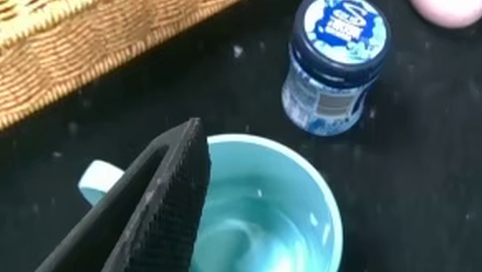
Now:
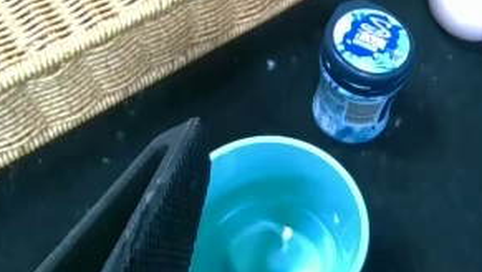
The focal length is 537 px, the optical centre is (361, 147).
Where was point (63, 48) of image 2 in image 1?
[5, 32]
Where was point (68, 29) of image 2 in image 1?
[13, 9]
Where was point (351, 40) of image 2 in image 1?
[324, 28]
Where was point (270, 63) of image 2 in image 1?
[237, 51]
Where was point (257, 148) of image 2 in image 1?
[225, 146]
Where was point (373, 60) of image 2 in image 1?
[347, 50]
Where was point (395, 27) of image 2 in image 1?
[370, 14]
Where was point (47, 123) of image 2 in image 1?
out of view
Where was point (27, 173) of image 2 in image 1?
out of view
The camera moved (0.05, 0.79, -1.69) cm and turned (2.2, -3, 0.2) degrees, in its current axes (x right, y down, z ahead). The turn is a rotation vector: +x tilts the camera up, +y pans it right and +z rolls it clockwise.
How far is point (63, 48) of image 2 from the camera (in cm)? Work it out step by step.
Same point in image 1: (5, 32)
Lens distortion: too large to triangulate
Depth ≈ 26.2 cm
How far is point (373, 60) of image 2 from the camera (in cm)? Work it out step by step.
Same point in image 1: (347, 50)
Lens distortion: small
With the camera's turn undone = (347, 50) rotated by (-2.2, 3, -0.2) degrees = (375, 71)
Shift in y = 71 − 60 = 11 px
Pixels from centre = 71 − 147 = -76 px
Depth = (focal length × move down − pixels from centre × move ahead) ÷ shift = (537 × 0.79 − (-76) × (-1.69)) ÷ 11 = (424.23 − 128.44) ÷ 11 = 295.79 ÷ 11 = 26.9 cm
